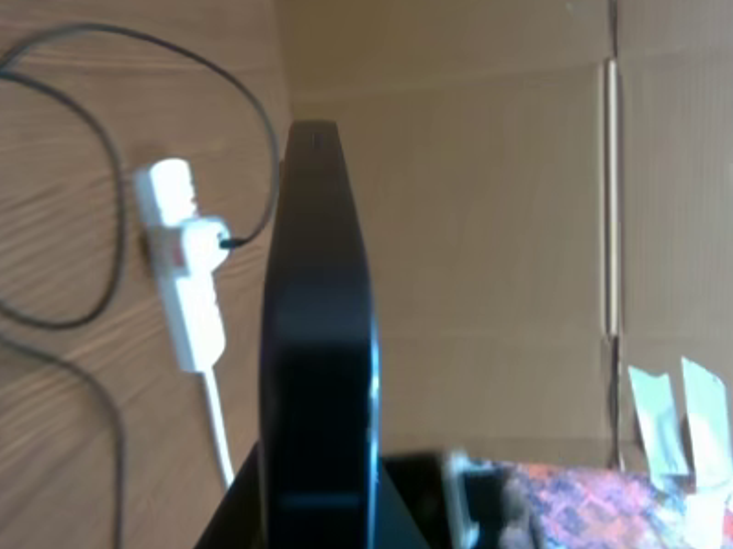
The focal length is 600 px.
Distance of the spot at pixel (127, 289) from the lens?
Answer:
514 mm.
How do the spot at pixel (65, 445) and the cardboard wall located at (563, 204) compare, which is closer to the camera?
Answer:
The spot at pixel (65, 445).
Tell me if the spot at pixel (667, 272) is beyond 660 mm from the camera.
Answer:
Yes.
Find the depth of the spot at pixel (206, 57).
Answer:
662 mm.
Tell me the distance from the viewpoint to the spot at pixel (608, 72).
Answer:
792 mm.
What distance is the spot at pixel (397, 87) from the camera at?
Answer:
863 mm.
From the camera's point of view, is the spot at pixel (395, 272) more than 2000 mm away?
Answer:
No.
